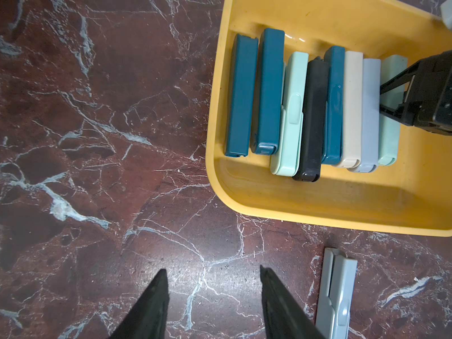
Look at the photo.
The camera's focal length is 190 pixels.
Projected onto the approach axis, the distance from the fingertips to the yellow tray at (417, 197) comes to 17.8 centimeters.
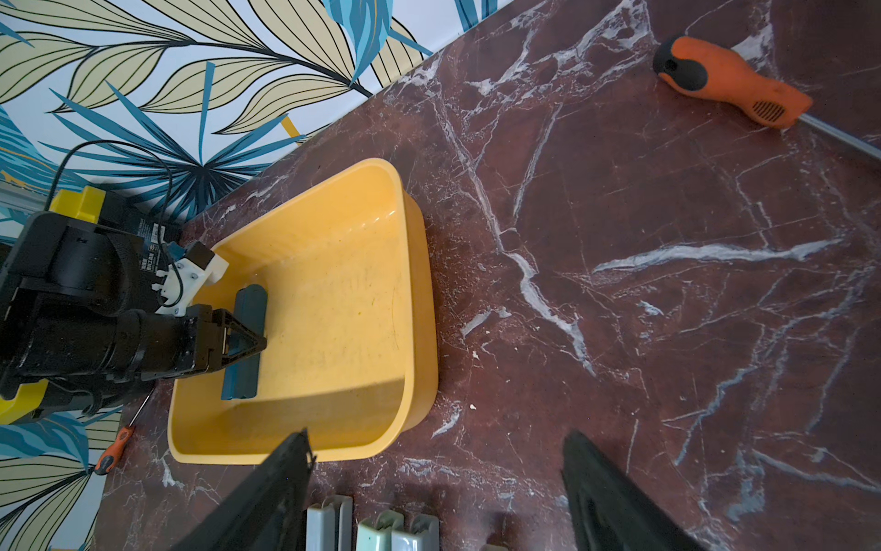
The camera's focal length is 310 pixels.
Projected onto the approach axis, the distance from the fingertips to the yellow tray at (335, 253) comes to 30.5 centimeters.
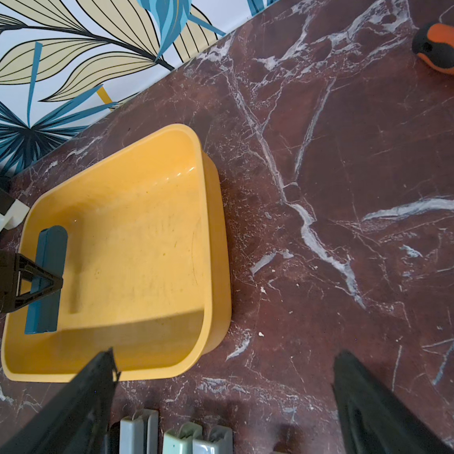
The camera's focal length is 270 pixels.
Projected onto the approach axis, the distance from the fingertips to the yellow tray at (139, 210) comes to 30.4 centimeters.
